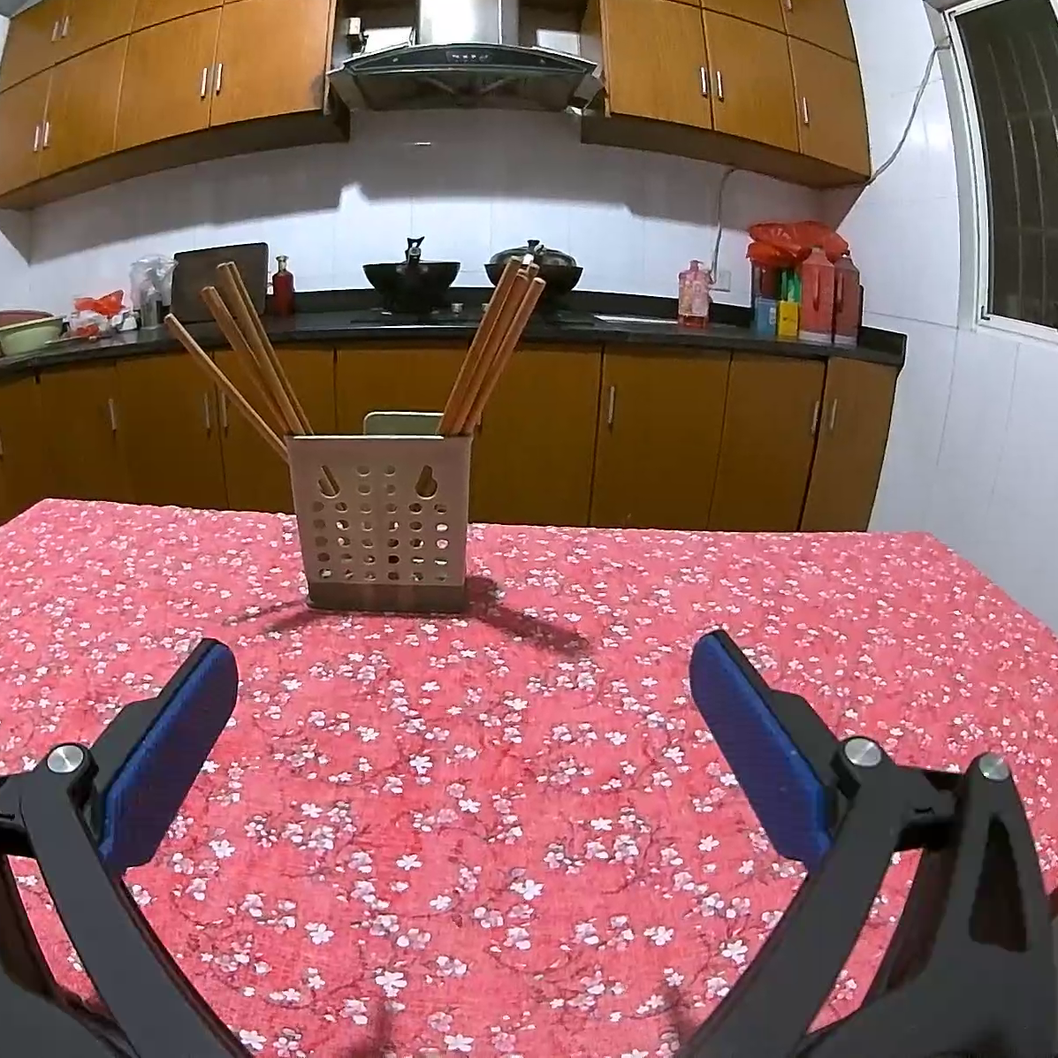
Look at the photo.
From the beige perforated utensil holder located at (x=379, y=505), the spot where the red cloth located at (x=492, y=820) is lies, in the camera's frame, 7.5 centimeters to the right, 15.5 centimeters down and 15.2 centimeters back.
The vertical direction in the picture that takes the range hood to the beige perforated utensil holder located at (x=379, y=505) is down.
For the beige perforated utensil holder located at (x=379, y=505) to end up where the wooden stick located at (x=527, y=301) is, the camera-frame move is 9.8 centimeters to the right, 12.3 centimeters up and 8.2 centimeters back.
